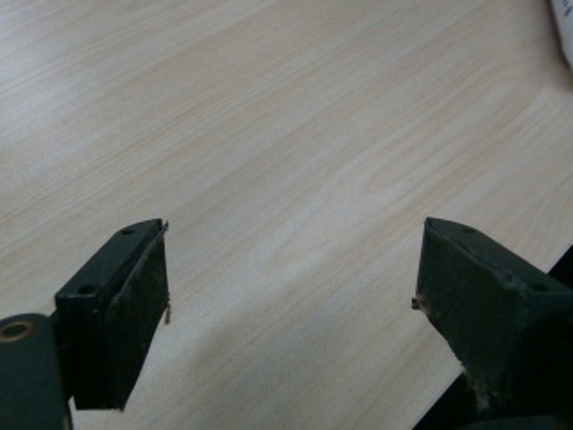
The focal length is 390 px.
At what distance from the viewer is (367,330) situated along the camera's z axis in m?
0.133

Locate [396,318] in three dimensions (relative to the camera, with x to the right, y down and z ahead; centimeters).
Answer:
(3.8, 3.5, 13.6)

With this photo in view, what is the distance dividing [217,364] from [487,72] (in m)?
0.187

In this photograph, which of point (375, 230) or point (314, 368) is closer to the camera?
point (314, 368)

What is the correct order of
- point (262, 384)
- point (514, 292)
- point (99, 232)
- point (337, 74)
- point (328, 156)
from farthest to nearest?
point (337, 74)
point (328, 156)
point (99, 232)
point (262, 384)
point (514, 292)

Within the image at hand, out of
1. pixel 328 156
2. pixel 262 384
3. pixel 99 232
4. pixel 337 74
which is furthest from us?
pixel 337 74

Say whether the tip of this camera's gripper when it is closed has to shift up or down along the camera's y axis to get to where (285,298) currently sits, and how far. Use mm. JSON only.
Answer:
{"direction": "down", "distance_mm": 22}

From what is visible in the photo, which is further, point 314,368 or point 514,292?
point 314,368

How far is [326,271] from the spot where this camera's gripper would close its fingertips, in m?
0.034

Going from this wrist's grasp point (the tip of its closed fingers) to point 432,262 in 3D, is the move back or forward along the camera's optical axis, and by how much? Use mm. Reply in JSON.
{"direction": "back", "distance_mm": 20}

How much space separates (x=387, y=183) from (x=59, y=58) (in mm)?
181

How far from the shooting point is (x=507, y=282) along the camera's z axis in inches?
2.78

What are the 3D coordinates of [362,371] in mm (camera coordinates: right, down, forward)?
(24, 50, 126)

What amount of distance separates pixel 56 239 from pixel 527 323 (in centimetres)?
15.3

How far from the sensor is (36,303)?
5.24 inches

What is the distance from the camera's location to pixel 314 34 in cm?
21.2

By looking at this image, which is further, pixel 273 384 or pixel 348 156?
pixel 348 156

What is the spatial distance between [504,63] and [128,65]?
19.3cm

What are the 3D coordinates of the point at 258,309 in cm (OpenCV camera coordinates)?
(-1.0, 3.3, 13.5)

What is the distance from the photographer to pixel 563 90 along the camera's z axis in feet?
0.637

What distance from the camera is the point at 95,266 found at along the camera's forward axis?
7.3 centimetres

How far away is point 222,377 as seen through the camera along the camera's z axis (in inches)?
4.87

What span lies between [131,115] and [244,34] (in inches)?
3.09

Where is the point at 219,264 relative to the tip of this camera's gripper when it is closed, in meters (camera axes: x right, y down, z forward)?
(-0.028, 0.011, 0.029)

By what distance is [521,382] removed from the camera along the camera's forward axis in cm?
7.0

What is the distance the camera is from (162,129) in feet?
0.576

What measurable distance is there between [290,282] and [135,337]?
0.073 meters
